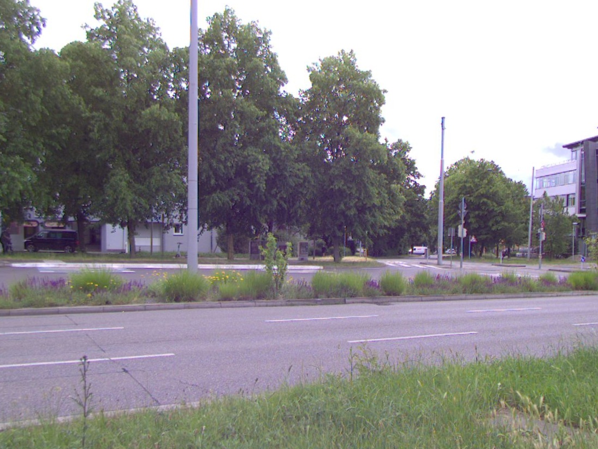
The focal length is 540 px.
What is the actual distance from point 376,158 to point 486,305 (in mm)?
23997

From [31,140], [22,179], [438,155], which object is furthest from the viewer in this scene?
[438,155]

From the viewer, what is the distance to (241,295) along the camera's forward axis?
49.5 feet

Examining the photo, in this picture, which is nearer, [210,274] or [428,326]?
[428,326]

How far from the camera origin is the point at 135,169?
3281 cm

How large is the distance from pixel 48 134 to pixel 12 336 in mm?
24194

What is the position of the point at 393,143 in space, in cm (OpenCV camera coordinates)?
(669, -545, 3832)

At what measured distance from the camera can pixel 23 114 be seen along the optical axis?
27.6m

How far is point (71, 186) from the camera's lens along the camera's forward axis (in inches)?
1293

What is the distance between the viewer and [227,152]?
33.3 meters

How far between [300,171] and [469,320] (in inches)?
933

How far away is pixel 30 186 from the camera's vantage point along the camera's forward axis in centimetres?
2986

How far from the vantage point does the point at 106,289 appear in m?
13.8

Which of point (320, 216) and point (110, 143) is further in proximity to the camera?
point (320, 216)

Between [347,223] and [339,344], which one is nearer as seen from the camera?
[339,344]

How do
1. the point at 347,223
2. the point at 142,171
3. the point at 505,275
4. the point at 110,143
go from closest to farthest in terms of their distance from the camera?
1. the point at 505,275
2. the point at 142,171
3. the point at 110,143
4. the point at 347,223

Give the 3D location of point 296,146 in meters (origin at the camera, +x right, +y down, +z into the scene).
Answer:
(-0.14, -4.91, 35.67)

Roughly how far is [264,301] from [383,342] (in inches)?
265

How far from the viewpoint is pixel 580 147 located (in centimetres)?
6894

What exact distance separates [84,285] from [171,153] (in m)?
19.4

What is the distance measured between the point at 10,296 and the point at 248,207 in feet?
73.3

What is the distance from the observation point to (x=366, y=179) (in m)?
35.8

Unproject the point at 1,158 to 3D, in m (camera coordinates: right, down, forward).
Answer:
(-14.95, -3.16, 27.24)
